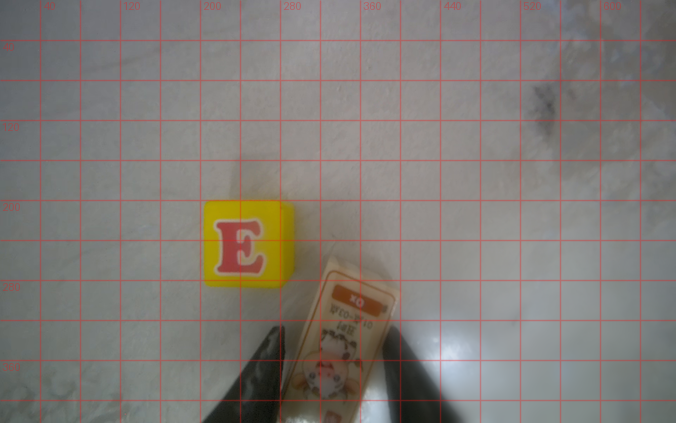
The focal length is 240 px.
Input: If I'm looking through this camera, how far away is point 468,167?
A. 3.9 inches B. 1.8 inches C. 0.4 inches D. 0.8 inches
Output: A
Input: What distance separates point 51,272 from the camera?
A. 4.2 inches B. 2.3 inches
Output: A
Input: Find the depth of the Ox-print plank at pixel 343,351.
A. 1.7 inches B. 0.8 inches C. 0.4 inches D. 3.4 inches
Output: D
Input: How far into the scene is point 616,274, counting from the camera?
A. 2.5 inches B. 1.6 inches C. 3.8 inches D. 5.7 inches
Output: C
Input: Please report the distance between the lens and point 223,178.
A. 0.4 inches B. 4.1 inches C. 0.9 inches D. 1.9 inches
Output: B
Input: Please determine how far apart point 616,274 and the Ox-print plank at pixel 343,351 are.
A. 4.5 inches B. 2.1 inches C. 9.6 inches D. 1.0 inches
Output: A
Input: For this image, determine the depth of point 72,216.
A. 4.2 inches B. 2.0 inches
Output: A
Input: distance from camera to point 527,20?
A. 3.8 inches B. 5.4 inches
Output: A
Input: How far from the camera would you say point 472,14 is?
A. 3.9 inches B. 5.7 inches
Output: A
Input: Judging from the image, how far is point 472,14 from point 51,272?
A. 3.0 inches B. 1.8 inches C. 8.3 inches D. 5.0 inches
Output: C
